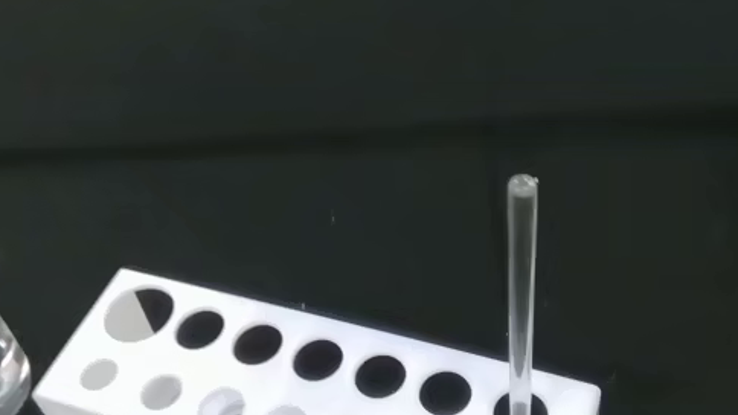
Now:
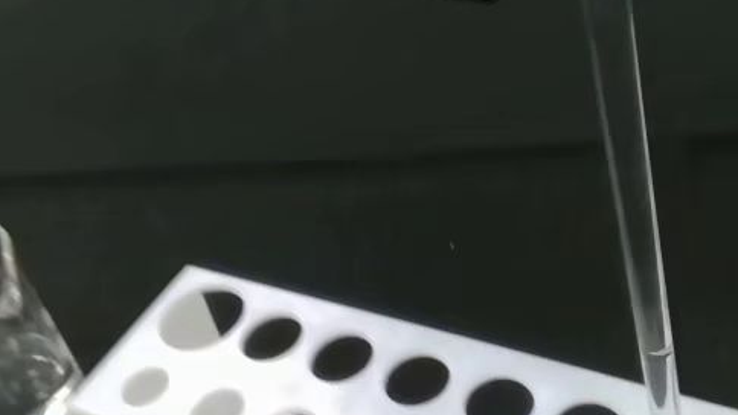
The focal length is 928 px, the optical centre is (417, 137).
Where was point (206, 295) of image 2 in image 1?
[138, 292]
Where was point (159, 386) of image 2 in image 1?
[110, 374]
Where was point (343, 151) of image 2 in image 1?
[231, 130]
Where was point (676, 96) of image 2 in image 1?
[515, 78]
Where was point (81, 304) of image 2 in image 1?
[4, 280]
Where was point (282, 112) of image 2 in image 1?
[171, 89]
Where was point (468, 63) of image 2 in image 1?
[338, 41]
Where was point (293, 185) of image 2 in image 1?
[188, 163]
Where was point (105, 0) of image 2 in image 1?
out of view
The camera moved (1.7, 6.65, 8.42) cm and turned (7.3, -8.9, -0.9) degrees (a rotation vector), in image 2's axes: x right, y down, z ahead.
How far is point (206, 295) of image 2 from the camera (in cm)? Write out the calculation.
Match in image 1: (138, 292)
Lens distortion: small
With the camera's turn undone = (138, 292) rotated by (-7.3, 8.9, 0.9) degrees = (280, 406)
Shift in y = 406 − 295 = 111 px
Pixels from centre = 406 − 137 = 269 px
Depth = (focal length × move down − pixels from centre × move ahead) ÷ shift = (928 × 6.65 − 269 × 8.42) ÷ 111 = (6171.2 − 2264.98) ÷ 111 = 3906.22 ÷ 111 = 35.2 cm
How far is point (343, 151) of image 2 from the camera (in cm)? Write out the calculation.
Match in image 1: (231, 130)
Lens distortion: small
With the camera's turn undone = (231, 130) rotated by (-7.3, 8.9, 0.9) degrees = (376, 246)
Shift in y = 246 − 151 = 95 px
Pixels from centre = 246 − 137 = 109 px
Depth = (focal length × move down − pixels from centre × move ahead) ÷ shift = (928 × 6.65 − 109 × 8.42) ÷ 95 = (6171.2 − 917.78) ÷ 95 = 5253.42 ÷ 95 = 55.3 cm
